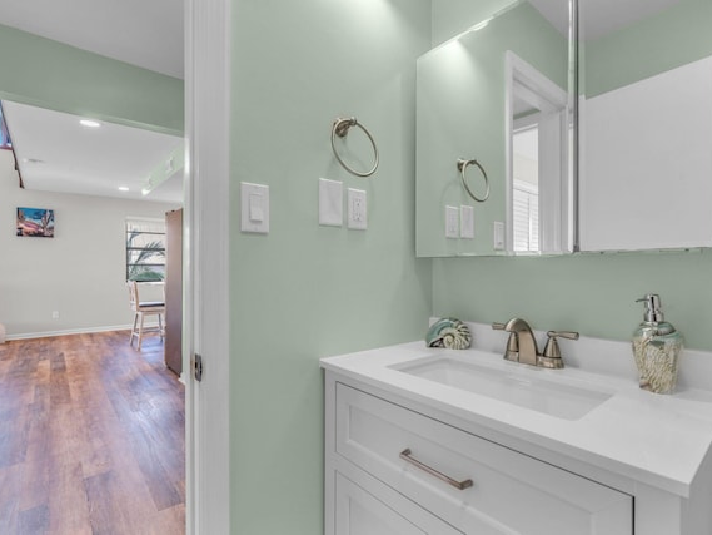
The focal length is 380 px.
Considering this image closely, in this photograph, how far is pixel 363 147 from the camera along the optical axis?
123cm

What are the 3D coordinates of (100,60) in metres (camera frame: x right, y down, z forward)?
(-1.70, -1.38, 2.55)

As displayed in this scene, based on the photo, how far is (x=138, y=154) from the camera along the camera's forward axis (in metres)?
4.28

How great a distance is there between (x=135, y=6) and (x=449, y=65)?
1.84 meters

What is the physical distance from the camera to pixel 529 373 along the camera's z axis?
101cm

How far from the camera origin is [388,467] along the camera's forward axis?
2.96 feet

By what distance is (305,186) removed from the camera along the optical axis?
3.58 ft

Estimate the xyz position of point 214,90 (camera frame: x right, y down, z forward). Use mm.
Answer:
(-348, -435, 941)

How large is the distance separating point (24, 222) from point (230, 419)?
7.28m

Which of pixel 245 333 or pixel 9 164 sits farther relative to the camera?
pixel 9 164

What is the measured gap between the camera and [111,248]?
6.98 metres

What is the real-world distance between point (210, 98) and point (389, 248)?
702mm

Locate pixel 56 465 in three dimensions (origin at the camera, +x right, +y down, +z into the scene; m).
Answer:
(-1.76, 1.17, 2.26)

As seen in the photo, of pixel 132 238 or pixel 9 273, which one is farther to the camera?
pixel 132 238

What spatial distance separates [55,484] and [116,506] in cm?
47

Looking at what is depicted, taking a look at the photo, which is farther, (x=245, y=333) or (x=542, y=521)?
(x=245, y=333)

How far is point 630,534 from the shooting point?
1.76 ft

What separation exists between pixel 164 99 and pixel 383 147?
7.58ft

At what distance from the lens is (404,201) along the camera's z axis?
1369 millimetres

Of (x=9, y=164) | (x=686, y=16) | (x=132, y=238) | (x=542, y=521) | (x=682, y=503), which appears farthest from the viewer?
(x=132, y=238)

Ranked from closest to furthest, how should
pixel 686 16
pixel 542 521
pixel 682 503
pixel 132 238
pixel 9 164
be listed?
pixel 682 503, pixel 542 521, pixel 686 16, pixel 9 164, pixel 132 238

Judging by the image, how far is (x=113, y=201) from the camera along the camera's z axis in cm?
696

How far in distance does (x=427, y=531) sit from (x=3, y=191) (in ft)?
25.8
